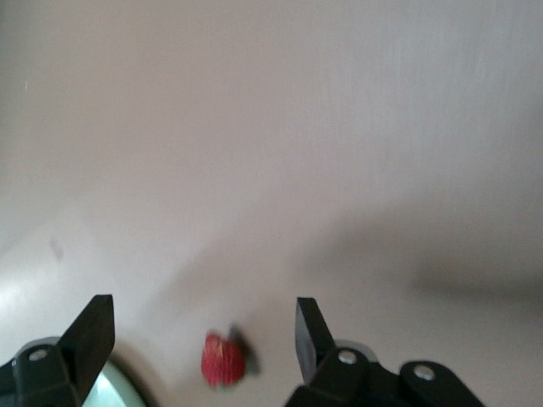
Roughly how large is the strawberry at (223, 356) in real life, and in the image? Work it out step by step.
Actual span: about 3.3 cm
Edge pixels: (223, 338), (223, 387)
Span in the image = 387 - 338 = 49 px
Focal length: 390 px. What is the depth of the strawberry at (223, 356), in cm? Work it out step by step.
Distance = focal length * actual span / span in the image = 390 * 3.3 / 49 = 26.3 cm
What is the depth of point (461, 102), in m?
0.152
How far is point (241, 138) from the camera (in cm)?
23.4
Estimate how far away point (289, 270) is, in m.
0.230
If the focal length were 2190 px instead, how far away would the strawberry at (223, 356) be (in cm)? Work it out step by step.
Distance = focal length * actual span / span in the image = 2190 * 3.3 / 49 = 147.5 cm
